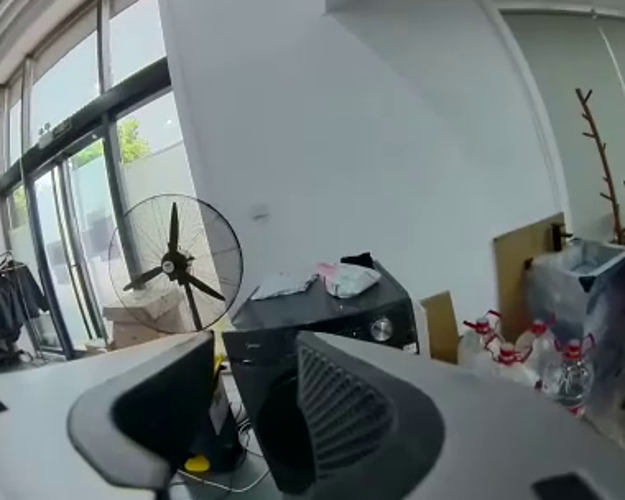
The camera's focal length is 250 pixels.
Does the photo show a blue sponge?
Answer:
nope
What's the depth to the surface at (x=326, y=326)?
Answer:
around 0.76 meters
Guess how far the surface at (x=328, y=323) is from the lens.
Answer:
around 0.76 meters
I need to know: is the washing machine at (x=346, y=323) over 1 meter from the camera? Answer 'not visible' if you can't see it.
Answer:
nope
